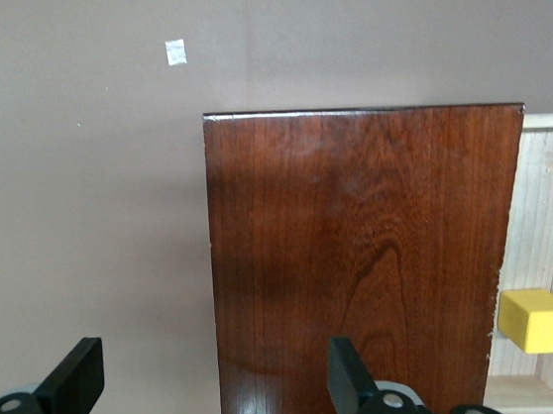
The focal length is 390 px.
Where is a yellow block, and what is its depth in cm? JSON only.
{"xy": [525, 314], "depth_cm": 39.8}
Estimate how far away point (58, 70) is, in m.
0.511
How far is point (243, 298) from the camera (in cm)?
35.1
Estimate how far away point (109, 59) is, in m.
0.505
